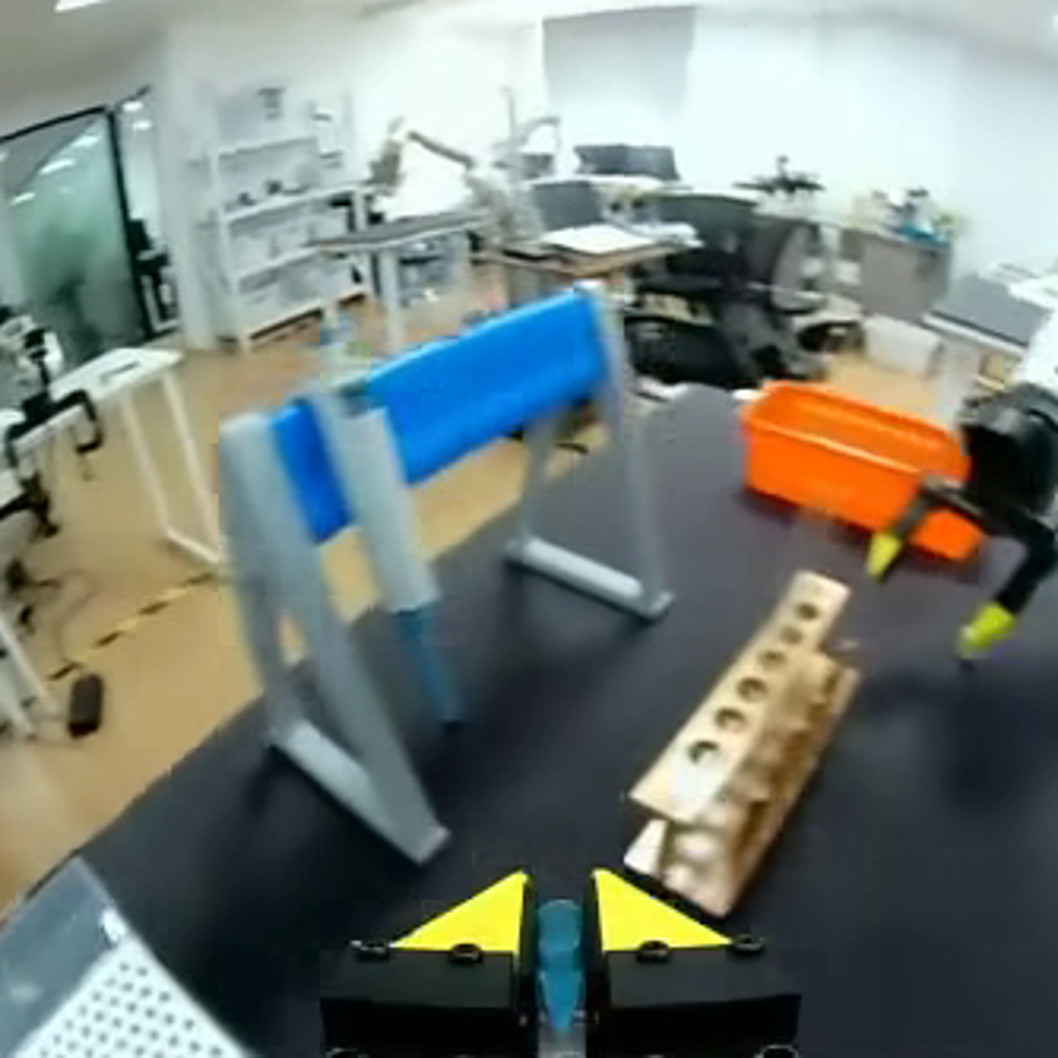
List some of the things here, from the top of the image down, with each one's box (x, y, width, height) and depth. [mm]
computer monitor: [573, 143, 54, 34], 4696 mm
computer monitor: [627, 146, 54, 38], 4500 mm
computer monitor: [529, 181, 76, 50], 2134 mm
black office chair: [627, 196, 197, 194], 1859 mm
white desk: [314, 209, 171, 146], 2598 mm
white desk: [922, 272, 133, 149], 1536 mm
orange plastic bin: [744, 383, 238, 178], 657 mm
wooden test tube rack: [624, 573, 234, 342], 349 mm

